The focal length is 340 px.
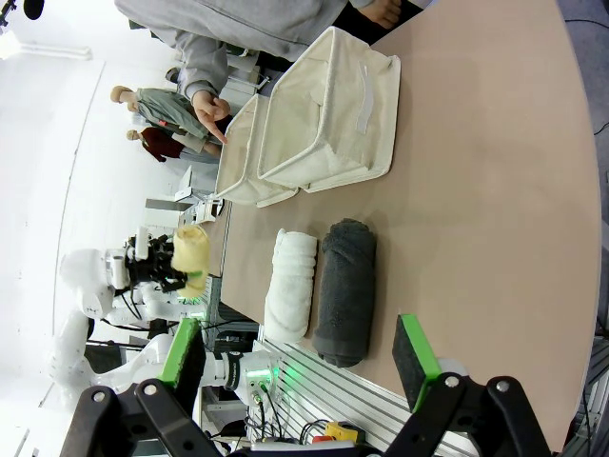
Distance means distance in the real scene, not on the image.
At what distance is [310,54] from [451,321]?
0.504 m

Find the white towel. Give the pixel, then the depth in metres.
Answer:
(293, 284), 0.626 metres

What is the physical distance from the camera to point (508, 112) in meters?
0.331

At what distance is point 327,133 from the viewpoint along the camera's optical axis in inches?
17.92

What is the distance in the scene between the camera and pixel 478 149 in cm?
36.9

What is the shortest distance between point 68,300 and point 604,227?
5.365 metres

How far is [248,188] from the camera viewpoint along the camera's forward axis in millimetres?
802

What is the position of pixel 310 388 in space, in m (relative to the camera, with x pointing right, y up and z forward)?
(0.014, -0.419, 0.878)

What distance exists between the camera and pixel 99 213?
443.6cm

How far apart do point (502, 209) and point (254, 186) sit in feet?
1.814

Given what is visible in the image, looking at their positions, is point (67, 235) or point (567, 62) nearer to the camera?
point (567, 62)

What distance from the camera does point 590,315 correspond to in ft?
0.735

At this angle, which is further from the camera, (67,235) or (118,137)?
(118,137)

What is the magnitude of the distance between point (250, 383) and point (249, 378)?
1.7 cm

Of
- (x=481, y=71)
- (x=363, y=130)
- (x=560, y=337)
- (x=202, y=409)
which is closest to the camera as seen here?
(x=560, y=337)

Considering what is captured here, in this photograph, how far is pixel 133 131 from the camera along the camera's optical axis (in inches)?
186.10

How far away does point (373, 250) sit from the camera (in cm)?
50.0

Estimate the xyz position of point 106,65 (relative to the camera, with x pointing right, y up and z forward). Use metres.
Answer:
(-3.284, 2.796, 4.535)
